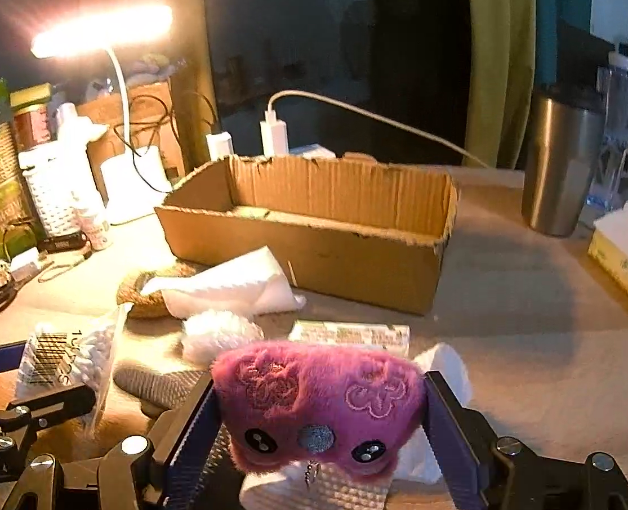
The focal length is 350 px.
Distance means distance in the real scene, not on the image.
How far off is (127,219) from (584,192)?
56.5 centimetres

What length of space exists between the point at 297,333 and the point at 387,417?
3.73 inches

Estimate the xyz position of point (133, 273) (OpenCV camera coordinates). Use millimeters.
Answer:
(-160, 14, 278)

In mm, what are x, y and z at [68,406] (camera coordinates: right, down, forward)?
(-131, 77, 137)

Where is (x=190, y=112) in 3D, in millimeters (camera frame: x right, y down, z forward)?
(-217, -256, 552)

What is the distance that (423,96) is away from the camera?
0.881 meters

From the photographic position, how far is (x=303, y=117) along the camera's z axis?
34.83 inches

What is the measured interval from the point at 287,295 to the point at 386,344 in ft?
0.326

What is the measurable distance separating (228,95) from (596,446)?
2.967ft

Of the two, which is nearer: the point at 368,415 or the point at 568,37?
the point at 368,415

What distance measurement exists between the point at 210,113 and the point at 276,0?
1.366ft

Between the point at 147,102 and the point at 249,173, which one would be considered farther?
the point at 147,102

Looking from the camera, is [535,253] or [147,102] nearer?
[535,253]

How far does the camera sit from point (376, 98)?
899mm

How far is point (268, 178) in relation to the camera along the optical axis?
0.380 m

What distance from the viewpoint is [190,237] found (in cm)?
30.2

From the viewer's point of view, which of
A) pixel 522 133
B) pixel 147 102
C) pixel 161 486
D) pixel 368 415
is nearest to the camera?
pixel 161 486

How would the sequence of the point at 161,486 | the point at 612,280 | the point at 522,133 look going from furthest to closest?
the point at 522,133
the point at 612,280
the point at 161,486

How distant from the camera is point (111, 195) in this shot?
1.464 feet

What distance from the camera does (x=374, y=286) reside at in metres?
0.248

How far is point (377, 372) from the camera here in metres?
0.101

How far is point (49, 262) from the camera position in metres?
0.357

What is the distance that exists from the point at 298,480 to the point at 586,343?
23.3 cm
